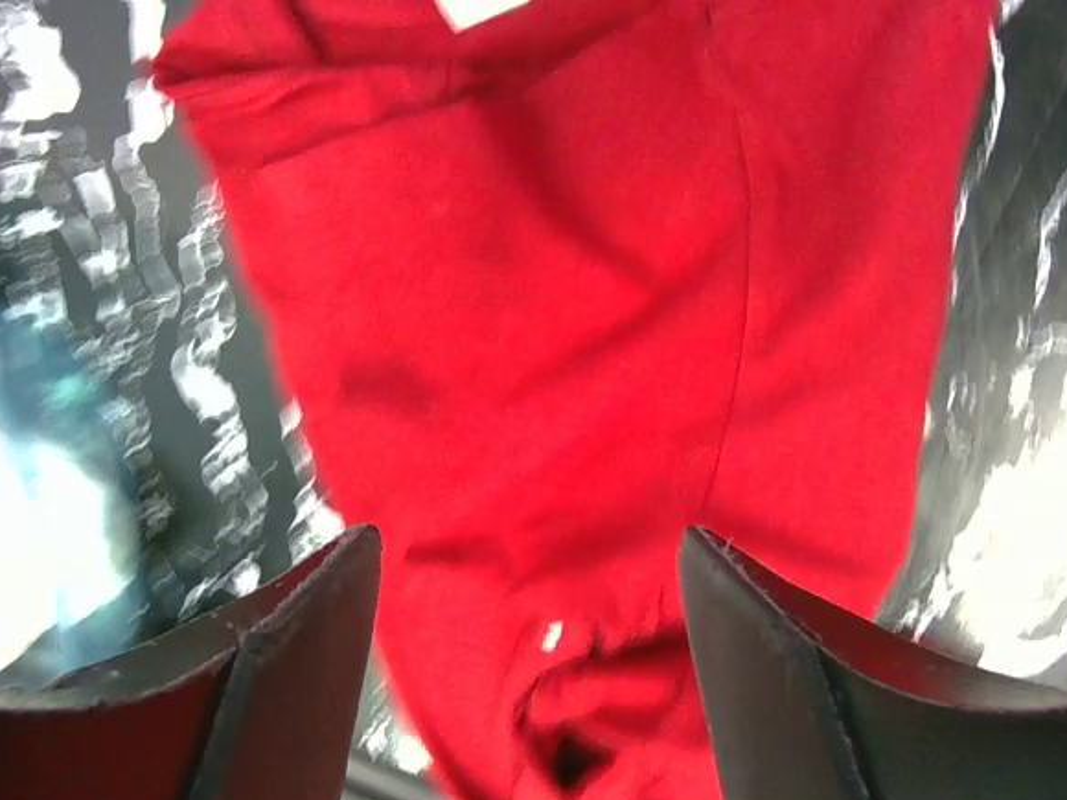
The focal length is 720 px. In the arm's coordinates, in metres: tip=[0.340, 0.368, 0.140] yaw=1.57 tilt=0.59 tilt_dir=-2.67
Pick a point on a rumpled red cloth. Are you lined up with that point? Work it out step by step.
Rumpled red cloth: at (565, 276)
Spot straight below the gripper: (629, 389)
Error right in the image ≈ -0.024 m
Error up in the image ≈ 0.039 m
Image right, in the arm's axes = (cos(yaw), sin(yaw)) = (cos(1.57), sin(1.57)) = (0.001, 1.000)
Image up, in the arm's axes = (-sin(yaw), cos(yaw)) = (-1.000, 0.001)
Move = error right × image right + error up × image up = -0.024 × (0.001, 1.000) + 0.039 × (-1.000, 0.001) = (-0.039, -0.024) m
Target = tip + move = (0.340, 0.368) + (-0.039, -0.024) = (0.301, 0.344) m
Length of the move = √((-0.039)² + (-0.024)²) = 0.046 m
Lined up (within 0.02 m)? 0.046 ≥ 0.02, so no
